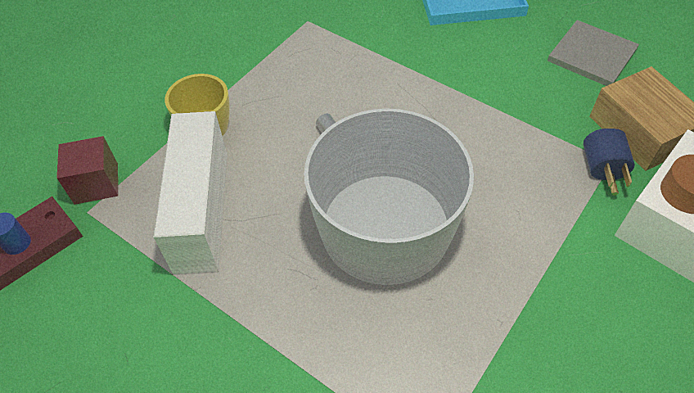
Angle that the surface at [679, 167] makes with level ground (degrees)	0
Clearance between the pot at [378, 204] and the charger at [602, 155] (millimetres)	109
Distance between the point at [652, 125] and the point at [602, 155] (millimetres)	47
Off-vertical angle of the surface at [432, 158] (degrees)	6
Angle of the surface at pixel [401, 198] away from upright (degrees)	90
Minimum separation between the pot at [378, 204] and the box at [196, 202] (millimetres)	66
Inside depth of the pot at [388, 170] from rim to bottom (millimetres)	65
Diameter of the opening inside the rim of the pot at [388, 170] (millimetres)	102
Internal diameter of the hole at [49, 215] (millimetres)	7
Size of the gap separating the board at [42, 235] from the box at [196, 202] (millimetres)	69
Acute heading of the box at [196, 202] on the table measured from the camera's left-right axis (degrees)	87
